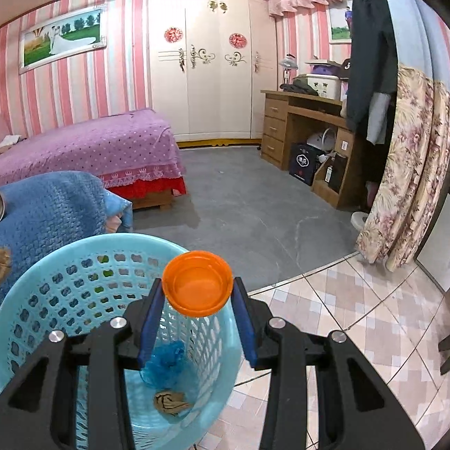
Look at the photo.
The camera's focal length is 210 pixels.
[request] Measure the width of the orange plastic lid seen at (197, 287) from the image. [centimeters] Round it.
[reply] Around 4 centimeters across.
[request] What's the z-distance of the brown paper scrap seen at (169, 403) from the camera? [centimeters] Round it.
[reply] It's roughly 24 centimeters from the lens.
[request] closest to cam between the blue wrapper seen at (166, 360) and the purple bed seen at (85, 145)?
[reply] The closer one is the blue wrapper.
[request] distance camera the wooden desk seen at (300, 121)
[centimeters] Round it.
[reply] The depth is 157 centimeters.
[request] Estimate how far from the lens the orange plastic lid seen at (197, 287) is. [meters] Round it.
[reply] It's roughly 0.12 meters from the lens.
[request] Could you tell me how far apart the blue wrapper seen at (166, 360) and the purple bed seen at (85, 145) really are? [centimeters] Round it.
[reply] Roughly 101 centimeters.
